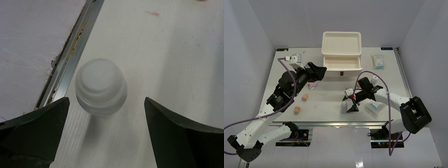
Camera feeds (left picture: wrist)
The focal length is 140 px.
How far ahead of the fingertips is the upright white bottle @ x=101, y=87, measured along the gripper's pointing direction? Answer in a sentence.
The remaining forward travel before the fingers are even with the upright white bottle @ x=101, y=87 is 6.4 cm.
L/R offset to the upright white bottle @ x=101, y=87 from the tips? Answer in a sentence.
Laterally, the upright white bottle @ x=101, y=87 lies away from the gripper tips by 1.2 cm left.
